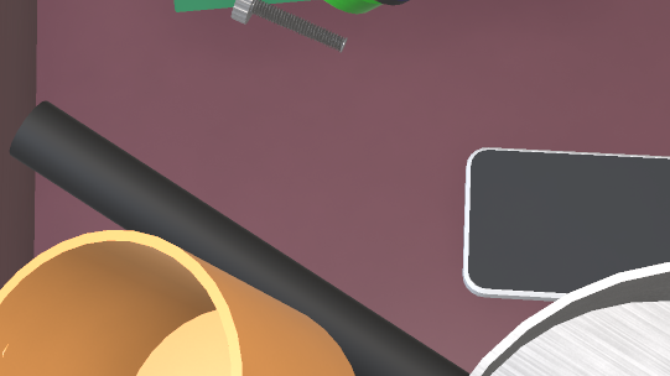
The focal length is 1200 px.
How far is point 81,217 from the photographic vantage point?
1.915 ft

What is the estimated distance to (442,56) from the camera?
61.5 centimetres

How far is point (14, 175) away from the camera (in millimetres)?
552

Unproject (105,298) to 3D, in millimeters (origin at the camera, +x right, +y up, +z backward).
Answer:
(-69, -33, -358)

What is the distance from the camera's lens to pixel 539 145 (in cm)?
59.3

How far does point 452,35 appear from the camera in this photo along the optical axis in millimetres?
620

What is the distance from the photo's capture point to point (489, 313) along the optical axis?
0.559 meters

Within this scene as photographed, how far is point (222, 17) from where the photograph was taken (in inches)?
24.71

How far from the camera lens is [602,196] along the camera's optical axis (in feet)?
1.879

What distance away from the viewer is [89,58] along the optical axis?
2.033 ft
